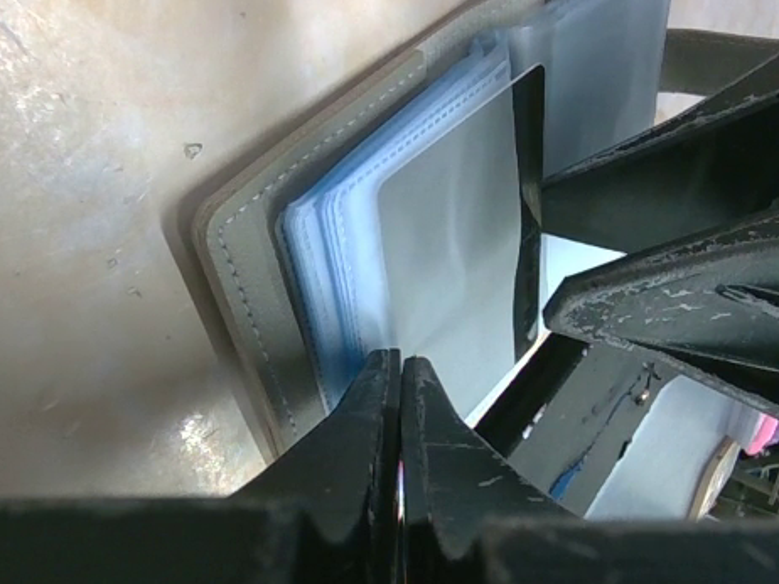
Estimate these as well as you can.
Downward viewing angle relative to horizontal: 33 deg
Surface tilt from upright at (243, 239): 88 deg
